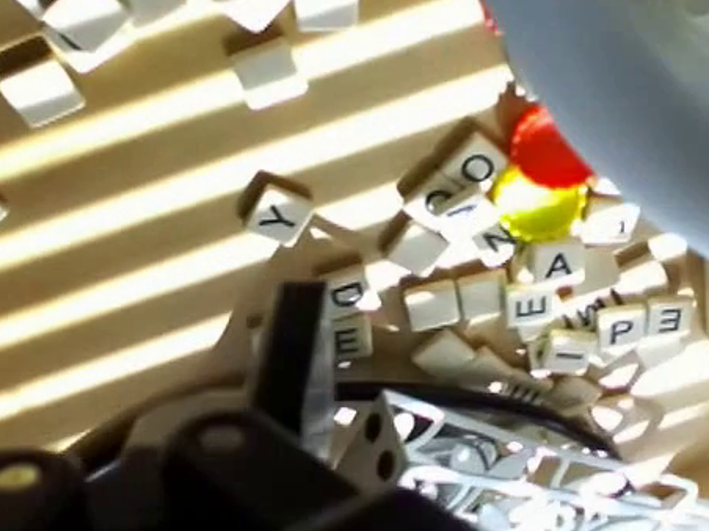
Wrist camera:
Please report the distance between the lens and the surface at (438, 238). Tell me briefly.
Depth: 41 cm.
Can you estimate how far the surface at (414, 41) is from the surface at (444, 86)? Tell me briefly.
Around 2 cm, point to point.
Would you say the surface at (414, 41) is behind the surface at (193, 440), depth-wise, from the camera's view?
yep
From this vantage point, how far off is the surface at (204, 290)? Answer in a sentence.
The depth is 41 cm.
What's the distance from my viewpoint to the surface at (444, 86)? Tell me briefly.
38 cm.
